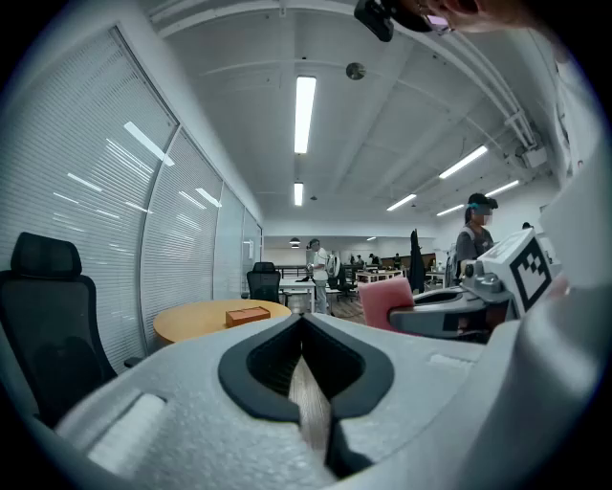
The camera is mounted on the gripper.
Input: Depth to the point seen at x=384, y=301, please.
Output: 0.15m.
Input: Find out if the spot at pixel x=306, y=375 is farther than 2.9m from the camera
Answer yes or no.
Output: No.
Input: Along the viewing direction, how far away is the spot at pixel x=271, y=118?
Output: 2.20m.
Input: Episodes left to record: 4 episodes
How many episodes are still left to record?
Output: There are 4 episodes left to record.
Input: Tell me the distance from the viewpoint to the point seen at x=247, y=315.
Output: 0.80m.
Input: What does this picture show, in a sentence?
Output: It shows a wide fisheye view of a bright open office with people, desks and chairs, seen from behind a grey gripper with dark jaws.
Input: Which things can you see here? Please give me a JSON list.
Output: ["grey gripper with dark jaws", "round wooden table", "brown box-like item", "black office chairs", "glass partitions with blinds", "ceiling lights", "pink object", "black-and-white marker", "person wearing a headset", "desks"]
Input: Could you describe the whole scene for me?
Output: A fisheye view looks past a grey gripper with dark jaws into a bright, white office or workshop. There is a round wooden table with a brown box-like item on it, black office chairs and glass partitions with blinds on the left. On the right, a person in a headset stands near another device with a black-and-white marker, and more people and desks are around the room.
